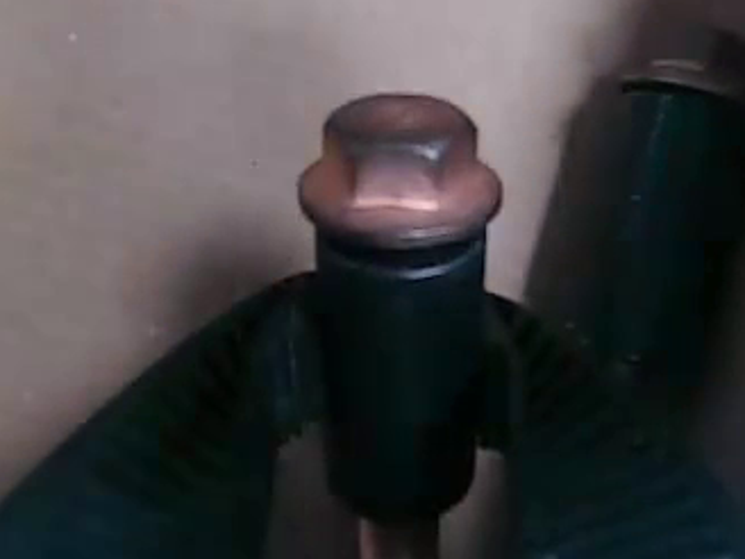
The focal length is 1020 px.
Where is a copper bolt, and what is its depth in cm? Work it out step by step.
Pixel: (400, 180)
Edges: (400, 94), (400, 248)
Size in pixels = 248 - 94 = 154 px
True size: about 1.8 cm
Depth = focal length * true size / size in pixels = 1020 * 1.8 / 154 = 11.9 cm
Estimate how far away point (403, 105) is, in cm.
11.4
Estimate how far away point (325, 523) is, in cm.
14.4
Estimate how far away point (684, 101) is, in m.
0.131
